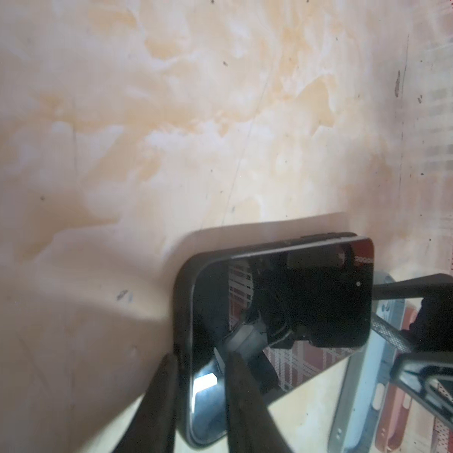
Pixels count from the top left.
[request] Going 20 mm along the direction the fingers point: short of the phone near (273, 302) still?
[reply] Yes
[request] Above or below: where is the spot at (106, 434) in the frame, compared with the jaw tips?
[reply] Below
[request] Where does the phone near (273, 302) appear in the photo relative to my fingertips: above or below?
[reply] Above
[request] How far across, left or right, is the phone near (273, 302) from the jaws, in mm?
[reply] 35 mm to the right
